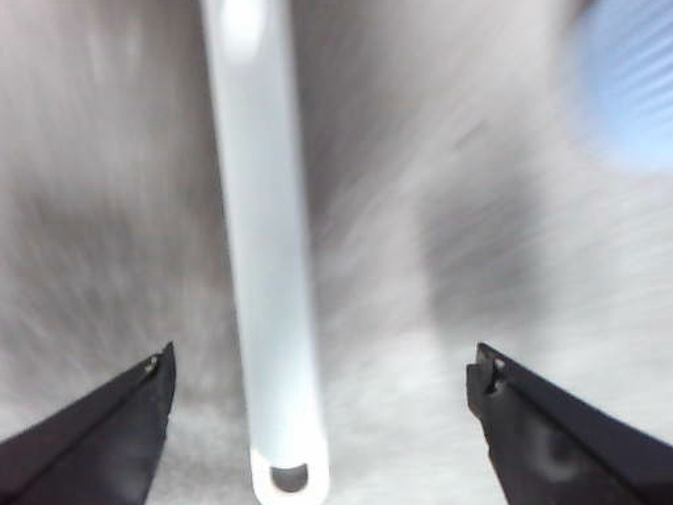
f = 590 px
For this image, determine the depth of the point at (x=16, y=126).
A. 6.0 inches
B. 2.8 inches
A. 6.0 inches
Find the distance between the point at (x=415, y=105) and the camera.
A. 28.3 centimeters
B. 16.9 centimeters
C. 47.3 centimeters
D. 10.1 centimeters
B. 16.9 centimeters
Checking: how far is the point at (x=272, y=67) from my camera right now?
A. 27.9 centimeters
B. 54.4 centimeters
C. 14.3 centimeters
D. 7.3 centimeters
C. 14.3 centimeters
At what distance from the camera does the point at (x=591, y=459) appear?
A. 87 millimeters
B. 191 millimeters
A. 87 millimeters
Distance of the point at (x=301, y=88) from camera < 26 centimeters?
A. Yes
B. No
A. Yes
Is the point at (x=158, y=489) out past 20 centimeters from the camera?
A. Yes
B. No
B. No
